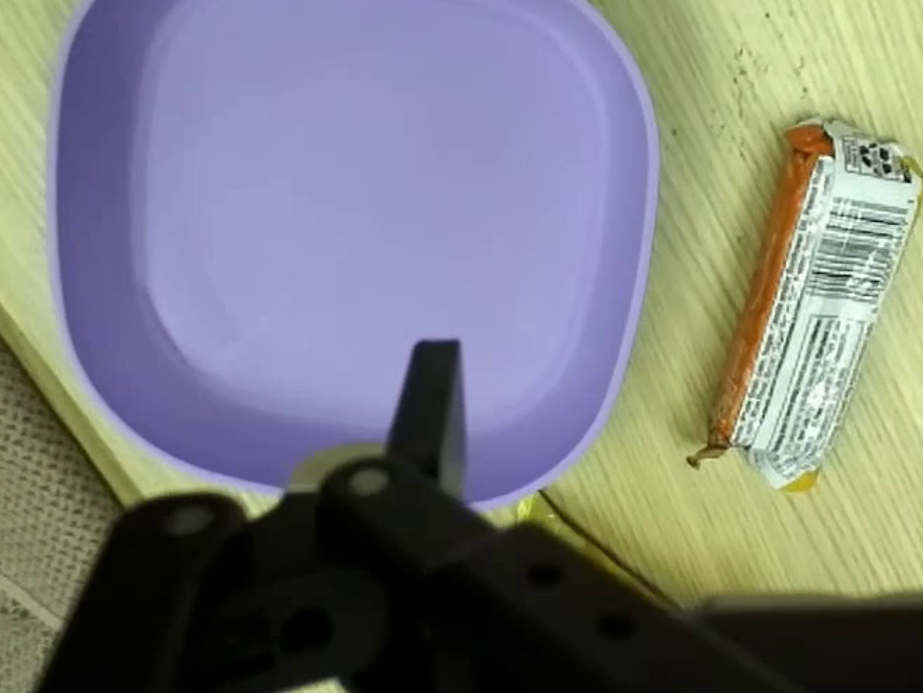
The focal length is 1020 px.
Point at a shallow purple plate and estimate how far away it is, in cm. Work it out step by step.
Position in the image: (353, 136)
Edges: (49, 188), (651, 231)
Apparent span = sqrt((651 - 49)**2 + (231 - 188)**2) = 604 px
Real span ~ 18.4 cm
Distance = focal length * real span / apparent span = 1020 * 18.4 / 604 = 31.1 cm
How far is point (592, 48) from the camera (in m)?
0.309
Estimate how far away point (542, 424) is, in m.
0.351
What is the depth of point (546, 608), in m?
0.085
